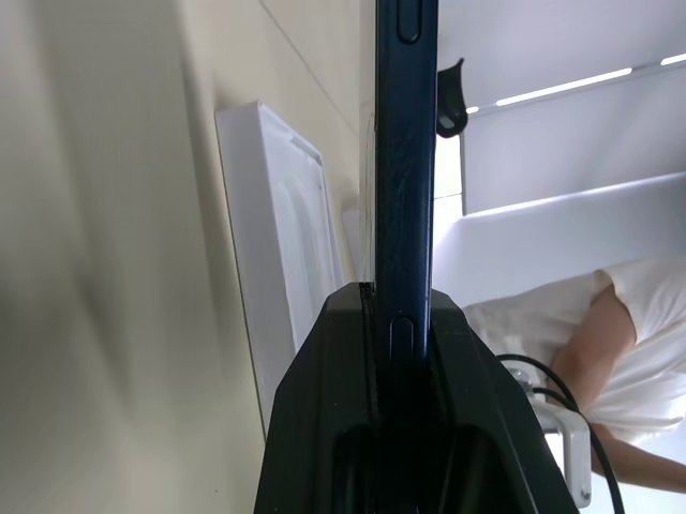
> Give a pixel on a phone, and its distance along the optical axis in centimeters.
<406, 161>, 6.7 cm
